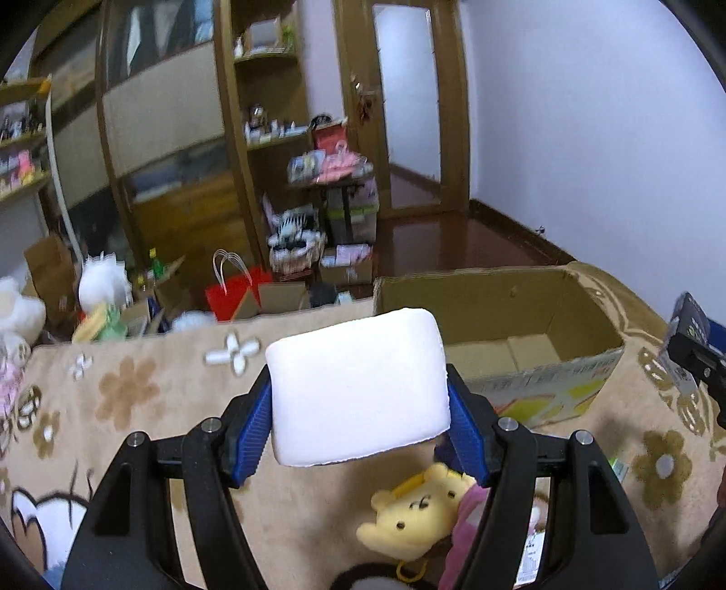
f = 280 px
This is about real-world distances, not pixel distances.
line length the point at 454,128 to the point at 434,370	213 centimeters
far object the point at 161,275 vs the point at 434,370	the point at 161,275
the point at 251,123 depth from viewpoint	109 centimeters
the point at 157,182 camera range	106 centimeters
